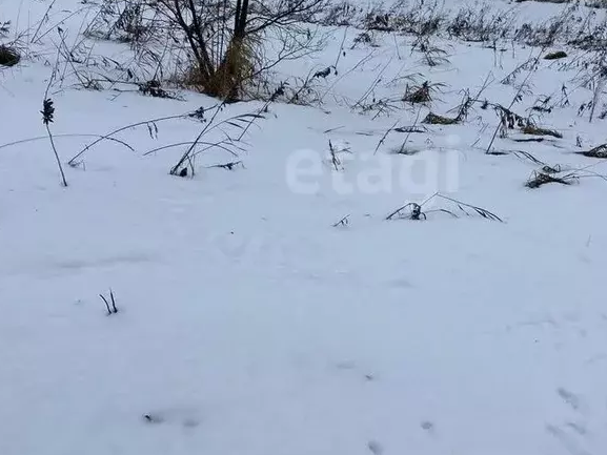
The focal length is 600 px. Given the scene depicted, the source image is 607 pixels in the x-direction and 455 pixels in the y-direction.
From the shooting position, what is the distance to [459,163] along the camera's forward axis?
3.70m

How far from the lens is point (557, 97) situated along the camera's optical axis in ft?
20.6

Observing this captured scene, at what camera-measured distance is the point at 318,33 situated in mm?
9902

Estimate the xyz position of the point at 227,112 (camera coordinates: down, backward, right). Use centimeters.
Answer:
(-87, -454, -55)

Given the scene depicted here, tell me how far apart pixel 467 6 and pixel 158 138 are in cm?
1500

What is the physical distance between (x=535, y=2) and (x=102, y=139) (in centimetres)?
1667

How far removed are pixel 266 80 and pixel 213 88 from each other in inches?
29.0

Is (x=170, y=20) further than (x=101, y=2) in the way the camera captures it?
No

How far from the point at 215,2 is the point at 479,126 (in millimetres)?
3146

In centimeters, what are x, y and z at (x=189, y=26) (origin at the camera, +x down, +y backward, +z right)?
(-183, -546, -102)

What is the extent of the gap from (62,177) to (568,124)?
4068 mm

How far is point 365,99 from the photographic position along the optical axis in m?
5.64

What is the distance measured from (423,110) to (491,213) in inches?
100

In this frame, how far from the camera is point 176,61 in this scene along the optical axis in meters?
5.76

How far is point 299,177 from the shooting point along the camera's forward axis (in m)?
3.35

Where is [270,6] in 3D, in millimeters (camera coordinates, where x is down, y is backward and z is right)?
(-2311, -6187, -335)

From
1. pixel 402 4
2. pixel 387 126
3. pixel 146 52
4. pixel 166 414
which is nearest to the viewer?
pixel 166 414

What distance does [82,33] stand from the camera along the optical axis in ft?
23.4

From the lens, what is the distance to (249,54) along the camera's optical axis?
5419 mm

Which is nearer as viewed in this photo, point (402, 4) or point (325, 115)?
point (325, 115)

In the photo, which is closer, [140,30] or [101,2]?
[140,30]

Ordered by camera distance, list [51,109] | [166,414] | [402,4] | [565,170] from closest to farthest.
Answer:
[166,414], [51,109], [565,170], [402,4]

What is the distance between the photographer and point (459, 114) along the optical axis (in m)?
4.89
